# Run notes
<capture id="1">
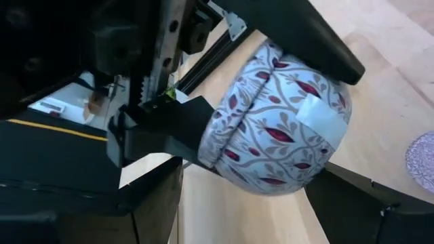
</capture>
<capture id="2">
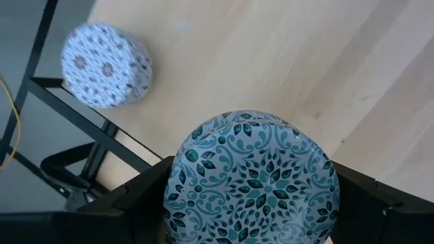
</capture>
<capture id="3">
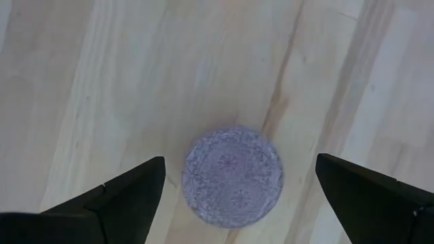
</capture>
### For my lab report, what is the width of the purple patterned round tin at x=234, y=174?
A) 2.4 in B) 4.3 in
A) 2.4 in

